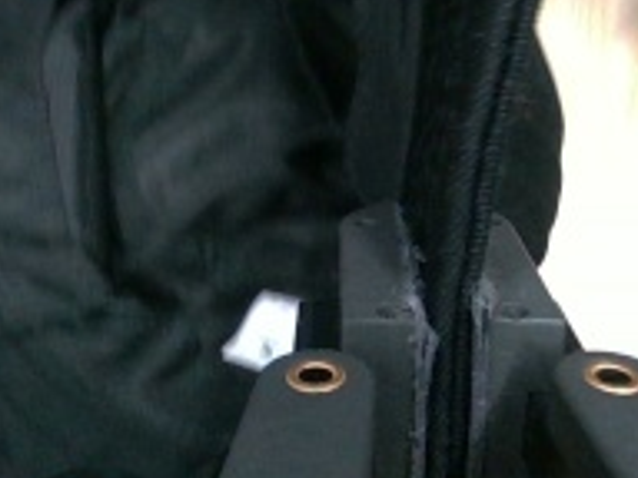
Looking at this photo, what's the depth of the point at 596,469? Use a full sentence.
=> Measured from the camera, the point at 596,469 is 0.059 metres away.
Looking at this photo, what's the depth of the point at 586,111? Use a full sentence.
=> Measured from the camera, the point at 586,111 is 0.260 metres away.
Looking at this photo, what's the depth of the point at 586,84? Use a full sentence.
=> Measured from the camera, the point at 586,84 is 0.265 metres away.
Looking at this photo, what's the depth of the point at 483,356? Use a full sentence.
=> Measured from the camera, the point at 483,356 is 0.078 metres away.
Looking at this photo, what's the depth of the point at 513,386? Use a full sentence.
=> Measured from the camera, the point at 513,386 is 0.078 metres away.
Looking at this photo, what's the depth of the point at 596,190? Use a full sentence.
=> Measured from the camera, the point at 596,190 is 0.245 metres away.
